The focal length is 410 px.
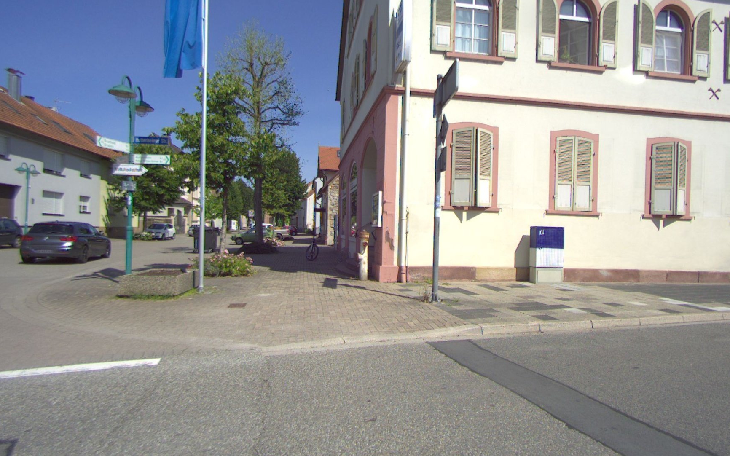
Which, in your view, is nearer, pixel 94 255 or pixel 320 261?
pixel 320 261

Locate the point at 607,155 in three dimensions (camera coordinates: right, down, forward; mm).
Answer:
(6535, -1873, 11076)

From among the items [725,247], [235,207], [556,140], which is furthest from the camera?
[235,207]

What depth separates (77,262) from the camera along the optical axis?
538 inches

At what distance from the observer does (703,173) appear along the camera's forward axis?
37.7 ft

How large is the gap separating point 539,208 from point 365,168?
599 cm

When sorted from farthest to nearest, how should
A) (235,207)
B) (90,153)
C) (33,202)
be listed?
1. (235,207)
2. (90,153)
3. (33,202)

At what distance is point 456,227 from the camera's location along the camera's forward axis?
10408 millimetres

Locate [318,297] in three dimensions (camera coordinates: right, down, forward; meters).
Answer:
(-0.84, 1.21, 7.49)

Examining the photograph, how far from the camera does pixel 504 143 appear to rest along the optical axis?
34.7ft

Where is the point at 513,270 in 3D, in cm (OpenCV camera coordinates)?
(384, 106, 1063)

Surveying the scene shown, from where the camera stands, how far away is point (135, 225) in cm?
4406

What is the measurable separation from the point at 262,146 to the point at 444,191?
16.8 ft

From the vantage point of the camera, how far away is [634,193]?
11.2m

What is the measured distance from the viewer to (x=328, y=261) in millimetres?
14545

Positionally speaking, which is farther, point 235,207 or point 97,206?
point 235,207

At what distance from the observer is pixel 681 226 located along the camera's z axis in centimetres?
1144

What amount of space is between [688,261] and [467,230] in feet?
21.7

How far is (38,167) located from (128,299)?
1095 inches

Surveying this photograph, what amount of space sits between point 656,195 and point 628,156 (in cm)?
127

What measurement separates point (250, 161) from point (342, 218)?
10801 millimetres

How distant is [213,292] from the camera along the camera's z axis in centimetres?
791
